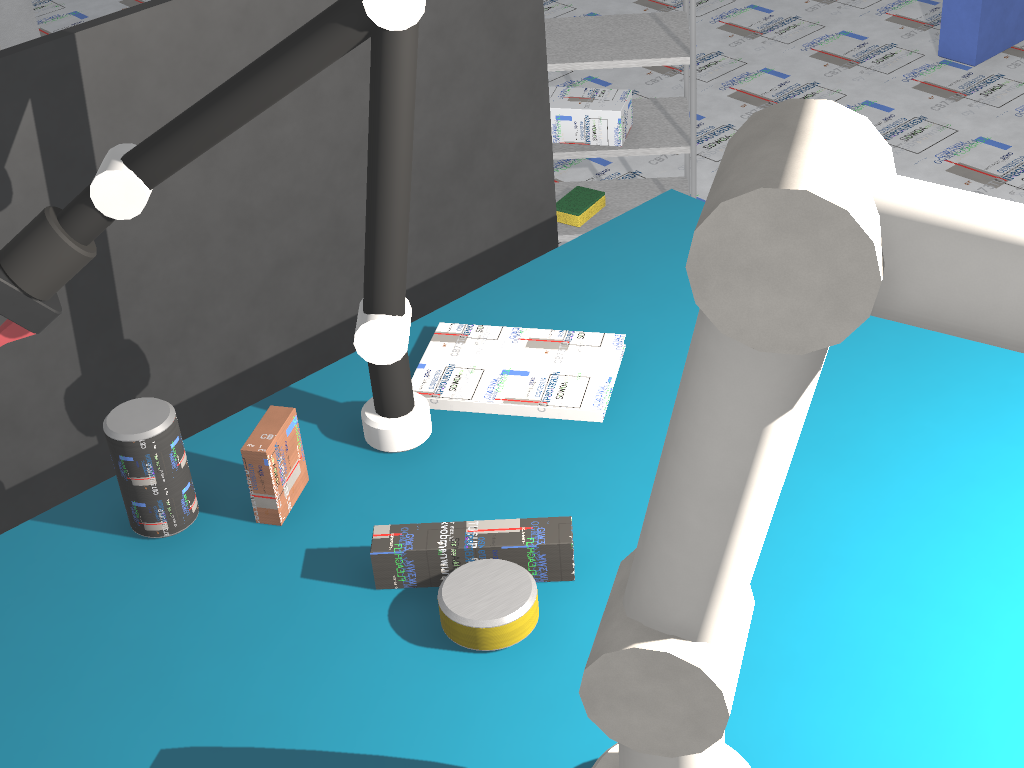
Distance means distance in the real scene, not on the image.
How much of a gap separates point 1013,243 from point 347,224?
1.248 meters

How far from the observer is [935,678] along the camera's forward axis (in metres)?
1.198

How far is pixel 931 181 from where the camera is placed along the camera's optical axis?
3284 mm

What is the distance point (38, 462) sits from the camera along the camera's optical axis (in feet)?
5.643

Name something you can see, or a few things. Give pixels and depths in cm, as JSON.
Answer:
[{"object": "box", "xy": [275, 465], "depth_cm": 138.9}]

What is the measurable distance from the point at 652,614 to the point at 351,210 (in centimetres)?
105.9

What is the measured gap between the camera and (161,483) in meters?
1.377

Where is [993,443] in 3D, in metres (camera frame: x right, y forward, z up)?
(0.463, 1.441, -0.057)

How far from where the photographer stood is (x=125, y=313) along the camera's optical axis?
67.76 inches

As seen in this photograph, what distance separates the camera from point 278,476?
1.398 metres

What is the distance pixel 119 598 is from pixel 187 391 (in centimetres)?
51.4

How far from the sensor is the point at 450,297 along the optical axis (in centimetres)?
207.1

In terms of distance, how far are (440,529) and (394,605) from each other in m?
0.078

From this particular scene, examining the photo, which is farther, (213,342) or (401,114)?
(213,342)

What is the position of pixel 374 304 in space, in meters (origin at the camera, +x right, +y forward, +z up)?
(-0.130, 1.415, 0.075)

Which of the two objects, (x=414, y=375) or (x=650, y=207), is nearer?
(x=414, y=375)

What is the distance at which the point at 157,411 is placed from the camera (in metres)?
1.372
